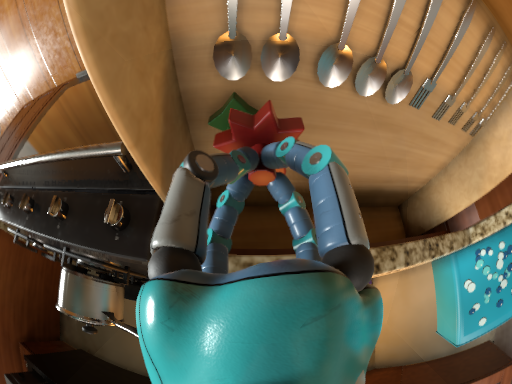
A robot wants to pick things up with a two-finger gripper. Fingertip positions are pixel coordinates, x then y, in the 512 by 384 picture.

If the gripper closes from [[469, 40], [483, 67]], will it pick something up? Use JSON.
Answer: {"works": true}

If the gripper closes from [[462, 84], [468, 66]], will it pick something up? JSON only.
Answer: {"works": false, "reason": "too_narrow"}

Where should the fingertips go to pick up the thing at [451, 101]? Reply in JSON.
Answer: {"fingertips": [[469, 51], [480, 64]]}

